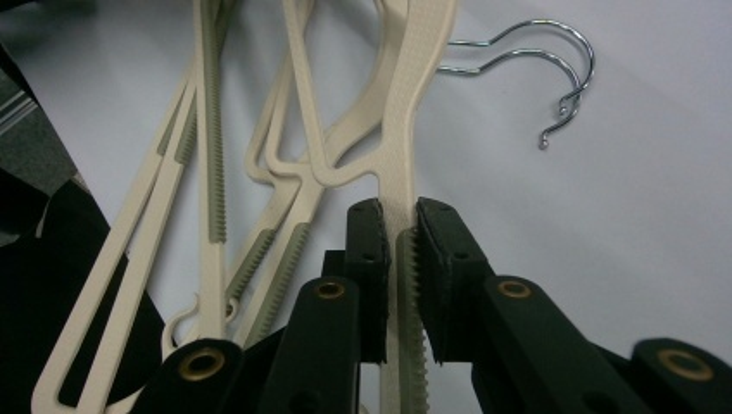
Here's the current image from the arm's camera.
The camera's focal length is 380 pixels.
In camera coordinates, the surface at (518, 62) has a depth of 18.6cm.
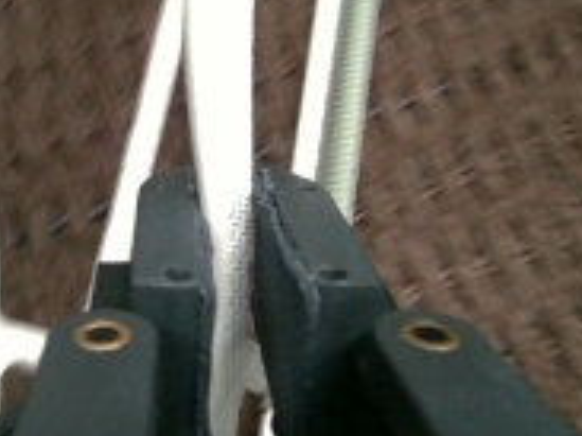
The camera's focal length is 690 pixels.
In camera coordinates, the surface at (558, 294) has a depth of 20.6cm.
